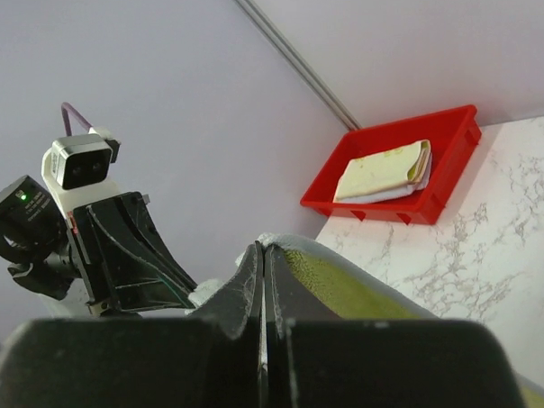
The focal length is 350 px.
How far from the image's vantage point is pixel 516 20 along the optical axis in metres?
0.601

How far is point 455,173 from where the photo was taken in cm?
74.6

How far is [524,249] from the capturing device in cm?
55.9

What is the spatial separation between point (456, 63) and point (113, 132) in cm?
77.6

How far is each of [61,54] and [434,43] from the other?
80.4 centimetres

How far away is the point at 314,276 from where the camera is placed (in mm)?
147

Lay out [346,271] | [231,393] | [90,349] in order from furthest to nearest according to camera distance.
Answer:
[346,271]
[231,393]
[90,349]

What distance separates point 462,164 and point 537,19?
0.284 meters

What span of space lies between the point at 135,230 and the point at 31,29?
70.4 centimetres

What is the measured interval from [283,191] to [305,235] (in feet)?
0.508

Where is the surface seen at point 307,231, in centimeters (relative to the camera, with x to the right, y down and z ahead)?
(10.8, 8.5, 107.8)

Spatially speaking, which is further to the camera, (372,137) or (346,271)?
(372,137)

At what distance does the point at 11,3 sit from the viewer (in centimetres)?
72.4

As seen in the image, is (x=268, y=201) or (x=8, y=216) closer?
(x=8, y=216)

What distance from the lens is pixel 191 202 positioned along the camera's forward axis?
913 mm

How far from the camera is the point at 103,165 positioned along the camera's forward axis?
0.315 meters

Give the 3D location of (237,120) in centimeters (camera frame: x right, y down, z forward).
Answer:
(-9.5, -22.9, 96.2)

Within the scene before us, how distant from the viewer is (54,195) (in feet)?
0.993

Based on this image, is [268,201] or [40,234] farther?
[268,201]

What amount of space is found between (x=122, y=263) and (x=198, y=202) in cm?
62.2

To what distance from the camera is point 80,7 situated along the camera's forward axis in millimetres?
779

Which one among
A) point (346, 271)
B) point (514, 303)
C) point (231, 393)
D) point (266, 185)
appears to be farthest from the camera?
point (266, 185)

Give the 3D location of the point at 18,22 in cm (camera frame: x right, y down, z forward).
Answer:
(-53.5, -38.2, 73.1)
